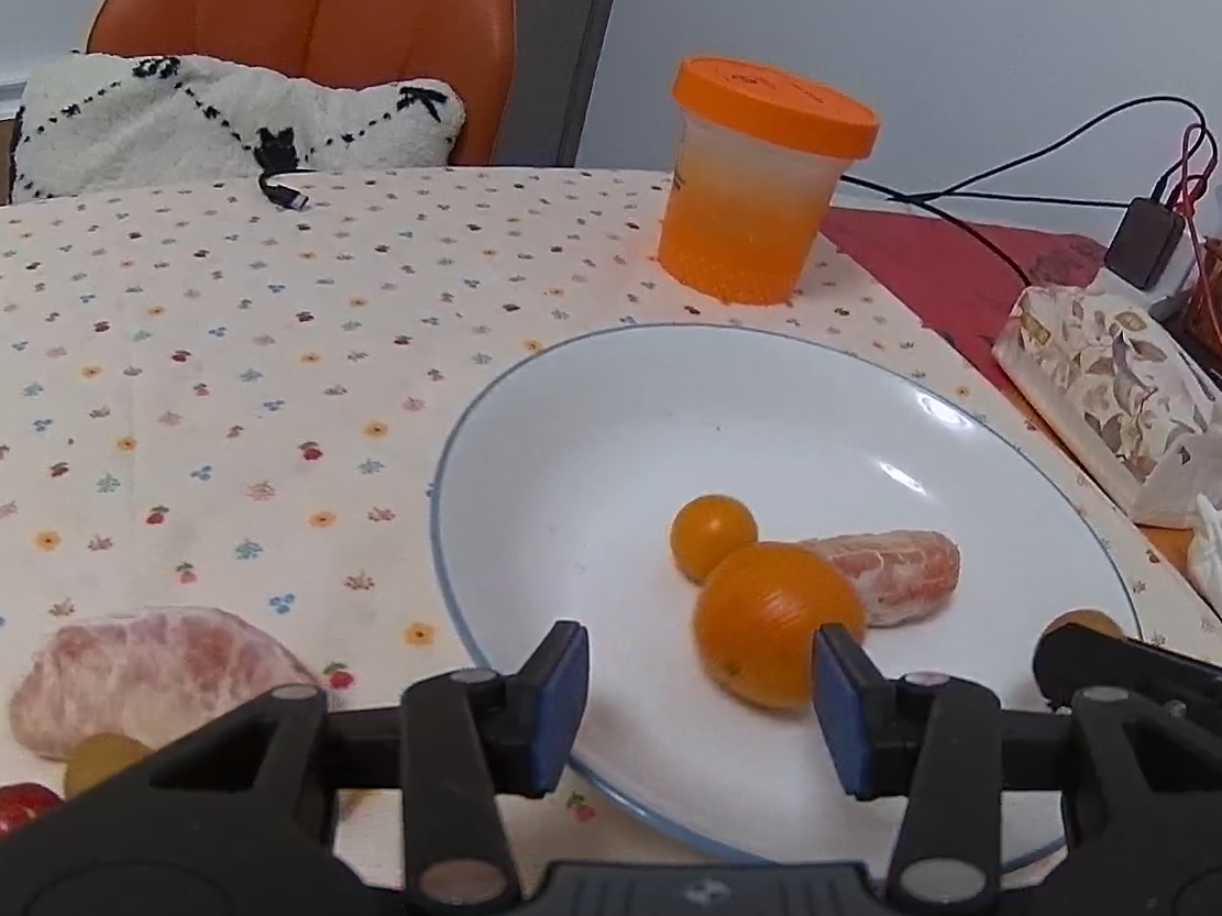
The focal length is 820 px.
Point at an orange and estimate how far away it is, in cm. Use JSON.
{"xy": [763, 605], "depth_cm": 19.1}
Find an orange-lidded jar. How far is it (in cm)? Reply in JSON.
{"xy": [769, 138], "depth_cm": 34.6}
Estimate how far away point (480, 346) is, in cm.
31.1
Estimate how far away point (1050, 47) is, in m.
0.823
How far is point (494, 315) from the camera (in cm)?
33.2
